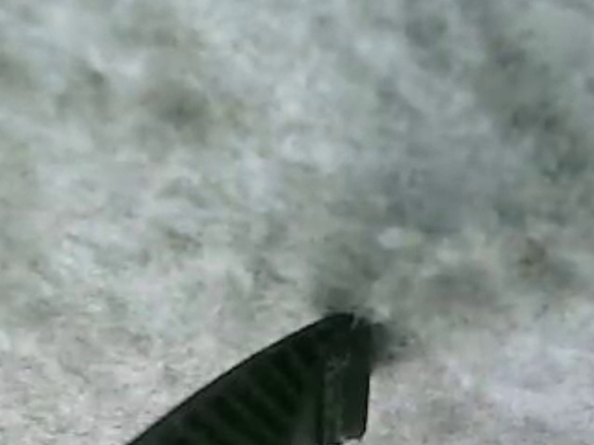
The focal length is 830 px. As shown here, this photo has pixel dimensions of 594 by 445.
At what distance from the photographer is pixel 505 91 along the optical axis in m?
0.077

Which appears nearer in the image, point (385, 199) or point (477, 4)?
point (477, 4)

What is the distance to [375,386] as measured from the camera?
0.396 feet

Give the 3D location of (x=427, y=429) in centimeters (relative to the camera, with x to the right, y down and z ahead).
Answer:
(2.0, 3.1, 12.6)

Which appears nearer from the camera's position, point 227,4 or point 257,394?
point 227,4

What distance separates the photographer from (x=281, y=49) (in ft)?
0.262

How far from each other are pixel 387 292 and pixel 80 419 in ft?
0.214

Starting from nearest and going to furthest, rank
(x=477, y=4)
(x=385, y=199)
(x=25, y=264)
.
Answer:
(x=477, y=4) < (x=385, y=199) < (x=25, y=264)

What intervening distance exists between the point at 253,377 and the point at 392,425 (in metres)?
0.033

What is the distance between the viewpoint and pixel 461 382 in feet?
0.378

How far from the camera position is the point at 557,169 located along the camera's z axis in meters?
0.083

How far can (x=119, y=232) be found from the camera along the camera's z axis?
0.106m

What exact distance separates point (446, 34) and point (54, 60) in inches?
1.55

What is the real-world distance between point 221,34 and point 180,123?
0.044ft

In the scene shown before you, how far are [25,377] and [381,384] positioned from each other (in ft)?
0.183

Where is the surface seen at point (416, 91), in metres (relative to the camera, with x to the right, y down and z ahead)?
(0.011, -0.013, 0.080)

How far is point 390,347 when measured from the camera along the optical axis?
0.113 meters

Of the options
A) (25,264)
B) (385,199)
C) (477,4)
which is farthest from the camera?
(25,264)

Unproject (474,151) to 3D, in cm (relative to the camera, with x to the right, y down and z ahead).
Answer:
(1.8, -0.7, 8.4)

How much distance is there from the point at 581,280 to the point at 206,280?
0.154 ft

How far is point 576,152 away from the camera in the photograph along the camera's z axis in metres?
0.081

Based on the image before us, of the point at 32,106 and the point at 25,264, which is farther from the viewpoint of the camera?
the point at 25,264

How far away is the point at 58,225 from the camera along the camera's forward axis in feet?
0.352
